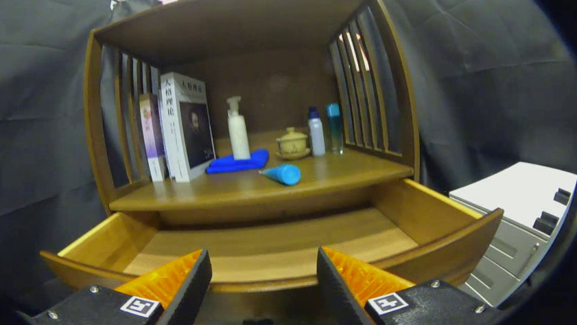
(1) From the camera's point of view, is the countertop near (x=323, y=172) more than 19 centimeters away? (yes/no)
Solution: Yes
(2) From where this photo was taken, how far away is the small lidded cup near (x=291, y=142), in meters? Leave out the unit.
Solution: 0.539
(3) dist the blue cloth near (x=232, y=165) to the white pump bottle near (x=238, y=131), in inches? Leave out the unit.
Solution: 4.0
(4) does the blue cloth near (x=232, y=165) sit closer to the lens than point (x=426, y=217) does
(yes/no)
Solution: No
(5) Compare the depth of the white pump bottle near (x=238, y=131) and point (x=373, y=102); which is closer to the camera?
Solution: point (x=373, y=102)
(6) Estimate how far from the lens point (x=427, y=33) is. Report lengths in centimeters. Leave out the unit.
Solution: 82.1
